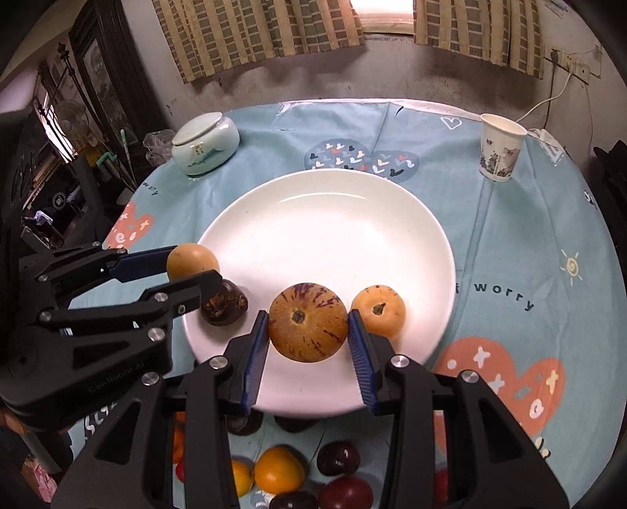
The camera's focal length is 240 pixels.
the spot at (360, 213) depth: 25.5 cm
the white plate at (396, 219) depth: 23.3 cm
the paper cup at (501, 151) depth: 21.6 cm
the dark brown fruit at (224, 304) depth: 19.9 cm
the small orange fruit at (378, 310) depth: 16.6 cm
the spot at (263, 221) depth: 27.9 cm
